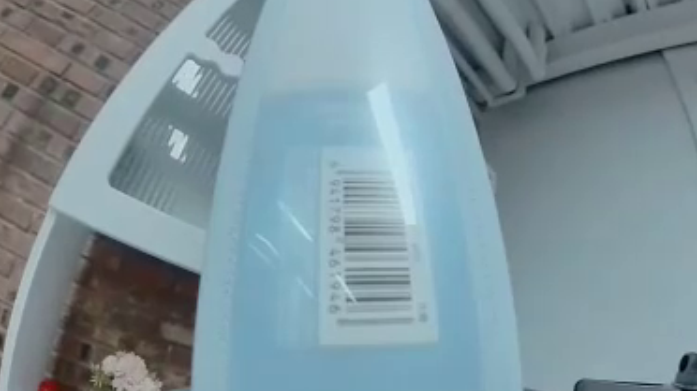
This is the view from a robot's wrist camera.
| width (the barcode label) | 2.6 cm. |
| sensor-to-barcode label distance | 6.6 cm. |
